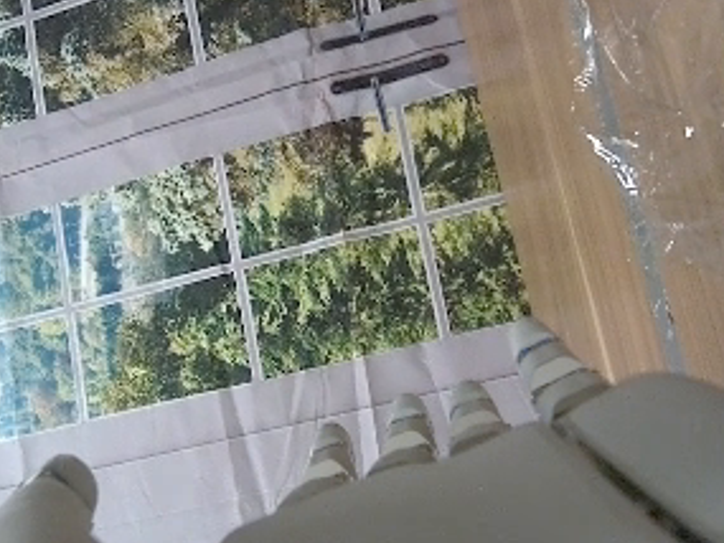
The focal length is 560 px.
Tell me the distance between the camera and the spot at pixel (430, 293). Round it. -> The spot at pixel (430, 293) has a depth from the camera of 0.59 m.
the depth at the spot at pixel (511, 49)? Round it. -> From where the picture was taken, the spot at pixel (511, 49) is about 0.48 m away.
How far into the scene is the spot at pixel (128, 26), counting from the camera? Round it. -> The camera's distance to the spot at pixel (128, 26) comes out to 0.65 m.
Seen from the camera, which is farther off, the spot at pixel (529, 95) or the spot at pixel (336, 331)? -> In terms of distance to the camera, between the spot at pixel (529, 95) and the spot at pixel (336, 331) the larger belongs to the spot at pixel (336, 331).
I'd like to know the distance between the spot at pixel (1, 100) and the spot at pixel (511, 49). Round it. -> Taking depth into account, the spot at pixel (1, 100) and the spot at pixel (511, 49) are 0.57 m apart.
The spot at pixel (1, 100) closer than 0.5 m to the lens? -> No.
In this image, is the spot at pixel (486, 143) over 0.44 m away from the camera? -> Yes.
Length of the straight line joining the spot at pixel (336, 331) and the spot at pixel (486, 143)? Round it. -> Straight-line distance, the spot at pixel (336, 331) to the spot at pixel (486, 143): 0.23 m.
